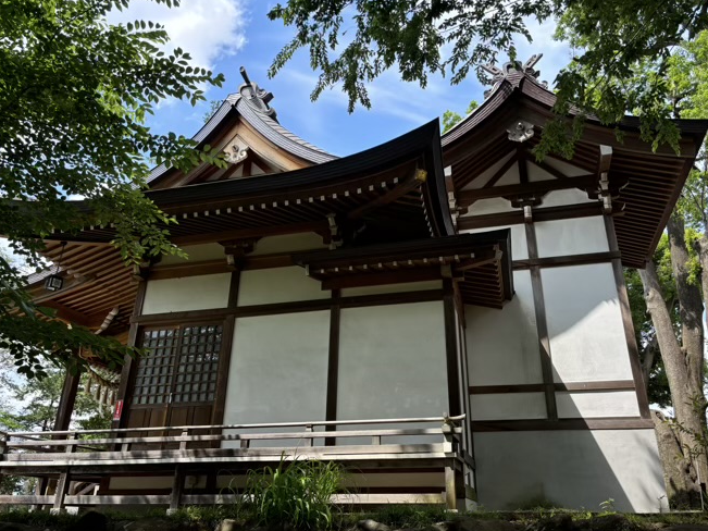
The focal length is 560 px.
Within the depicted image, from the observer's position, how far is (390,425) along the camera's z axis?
25.2 feet

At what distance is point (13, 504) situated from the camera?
7.60m

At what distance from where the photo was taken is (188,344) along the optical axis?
9.18 meters

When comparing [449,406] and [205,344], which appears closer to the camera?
[449,406]

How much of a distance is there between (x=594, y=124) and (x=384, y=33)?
6.25m

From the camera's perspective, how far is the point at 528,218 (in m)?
11.2

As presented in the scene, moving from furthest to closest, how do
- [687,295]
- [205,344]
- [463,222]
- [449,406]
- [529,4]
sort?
[687,295] > [463,222] > [205,344] > [449,406] > [529,4]

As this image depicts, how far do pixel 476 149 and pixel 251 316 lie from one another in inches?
228

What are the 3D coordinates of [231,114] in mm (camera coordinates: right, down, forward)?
(-2233, -2738, 10113)

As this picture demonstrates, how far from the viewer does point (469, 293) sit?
32.8ft

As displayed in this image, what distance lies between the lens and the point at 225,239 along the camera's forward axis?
30.7ft

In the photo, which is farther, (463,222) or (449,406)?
(463,222)

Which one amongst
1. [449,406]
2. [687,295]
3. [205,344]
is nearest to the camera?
[449,406]

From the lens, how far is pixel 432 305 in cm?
805

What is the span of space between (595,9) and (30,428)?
29.5 metres

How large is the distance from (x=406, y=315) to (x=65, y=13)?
216 inches

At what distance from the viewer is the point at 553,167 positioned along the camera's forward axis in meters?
11.5

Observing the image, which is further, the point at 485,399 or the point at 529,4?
the point at 485,399

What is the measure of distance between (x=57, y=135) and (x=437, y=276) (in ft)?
16.9

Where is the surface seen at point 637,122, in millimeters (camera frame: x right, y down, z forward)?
(5129, -2583, 9971)

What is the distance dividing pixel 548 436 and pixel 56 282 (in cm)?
940

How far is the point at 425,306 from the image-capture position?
8.08 metres

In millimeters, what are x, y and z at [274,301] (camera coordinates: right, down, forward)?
(-1282, 588, 8994)
